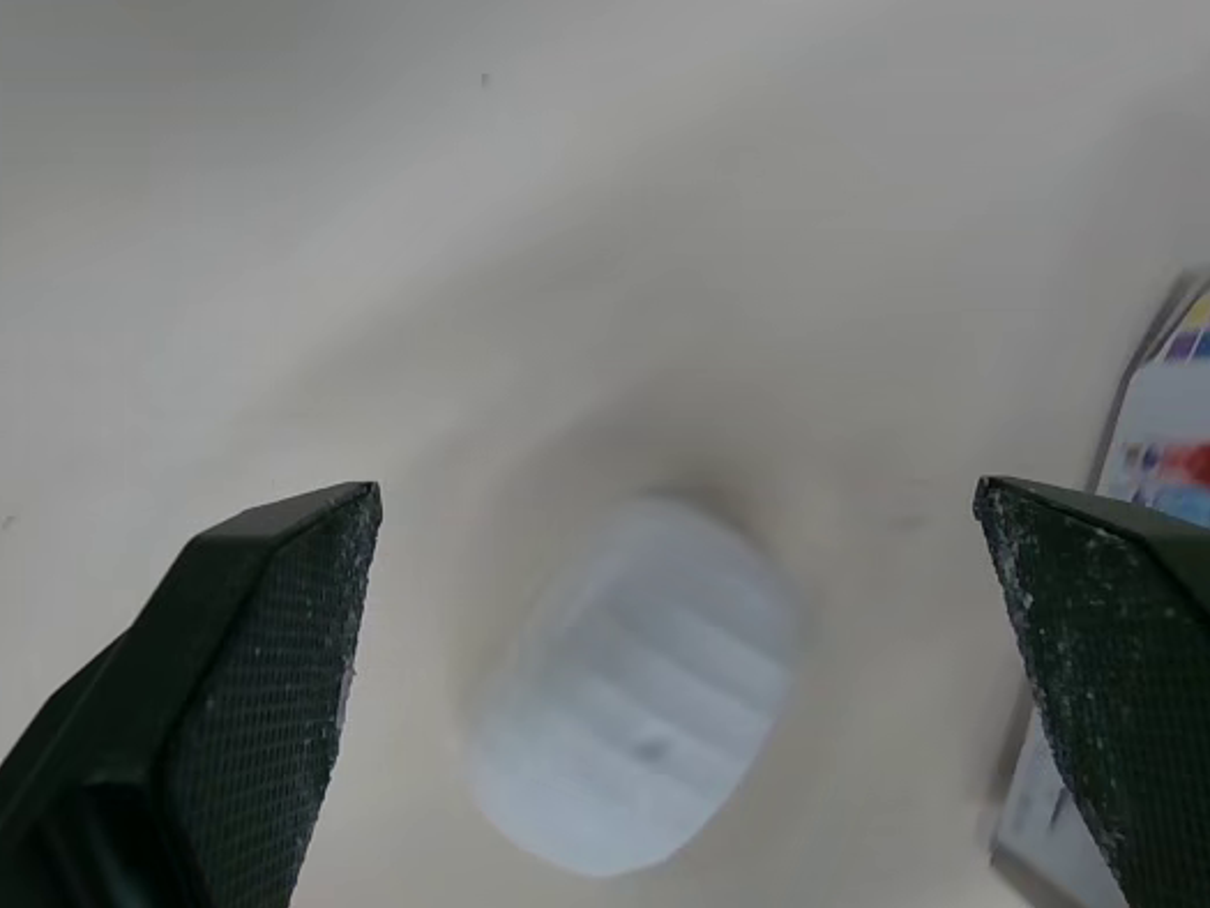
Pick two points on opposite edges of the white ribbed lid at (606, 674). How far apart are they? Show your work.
Physical size ≈ 4.3 cm
Endpoints: (531, 620), (746, 775)
Size in pixels = sqrt((746 - 531)^2 + (775 - 620)^2) = 265 px
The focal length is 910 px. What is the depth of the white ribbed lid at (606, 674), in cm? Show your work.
Depth = focal length * physical size / size in pixels = 910 * 4.3 / 265 = 14.8 cm
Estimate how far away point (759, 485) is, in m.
0.151
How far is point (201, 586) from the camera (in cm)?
6.9
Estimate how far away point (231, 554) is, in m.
0.072
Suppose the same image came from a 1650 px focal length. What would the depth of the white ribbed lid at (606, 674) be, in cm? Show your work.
Depth = focal length * physical size / size in pixels = 1650 * 4.3 / 265 = 26.8 cm
